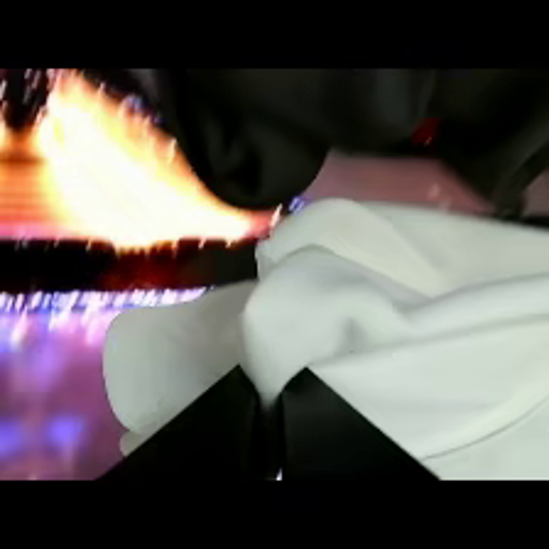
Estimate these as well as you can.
Compute the norm of the vector from point 74,153 to point 209,189. [centimetres] Roughly is fine. Answer: 7
Depth estimate for point 28,287, please. [centimetres] Roughly is fine. Answer: 32
From the camera, how far is point 209,189, in centimetres? Roughly is fine. Answer: 32
Tell me if point 373,180 is beyond 50 cm from the camera. Answer yes or no. Answer: No.
